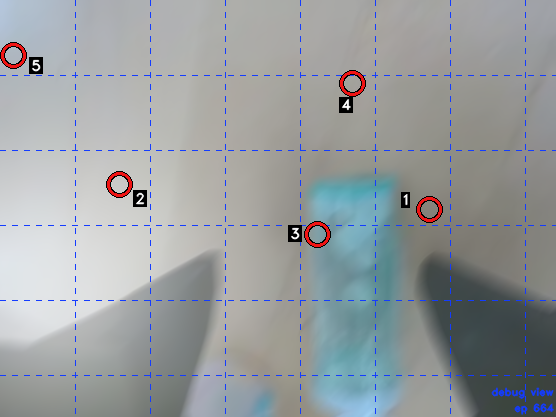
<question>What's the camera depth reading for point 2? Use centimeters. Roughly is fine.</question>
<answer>14 centimeters.</answer>
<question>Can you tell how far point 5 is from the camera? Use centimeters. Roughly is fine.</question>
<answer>14 centimeters.</answer>
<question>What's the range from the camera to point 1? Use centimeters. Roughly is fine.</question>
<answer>10 centimeters.</answer>
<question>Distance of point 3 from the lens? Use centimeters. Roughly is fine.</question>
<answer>10 centimeters.</answer>
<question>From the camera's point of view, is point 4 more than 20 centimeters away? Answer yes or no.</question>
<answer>No.</answer>
